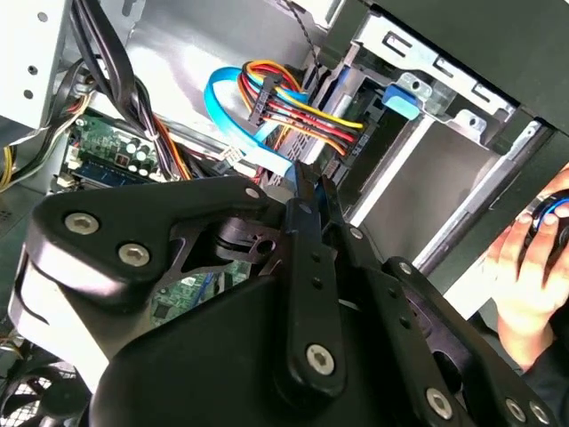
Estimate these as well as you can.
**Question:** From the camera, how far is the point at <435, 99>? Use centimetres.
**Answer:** The estimated depth of the point at <435, 99> from the camera is 16.2 cm.

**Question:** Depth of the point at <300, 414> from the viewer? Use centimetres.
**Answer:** In camera coordinates, the point at <300, 414> has a depth of 6.0 cm.

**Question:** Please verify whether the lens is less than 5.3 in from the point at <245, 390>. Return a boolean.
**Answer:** true

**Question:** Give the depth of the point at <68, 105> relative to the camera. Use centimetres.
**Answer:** The range from the camera to the point at <68, 105> is 24.9 cm.

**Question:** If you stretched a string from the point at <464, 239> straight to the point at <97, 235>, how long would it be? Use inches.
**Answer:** As the crow flies, the point at <464, 239> to the point at <97, 235> is 6.8 in.

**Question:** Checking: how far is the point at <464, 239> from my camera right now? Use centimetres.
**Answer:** Looking through the camera, the point at <464, 239> is about 18.1 cm away.

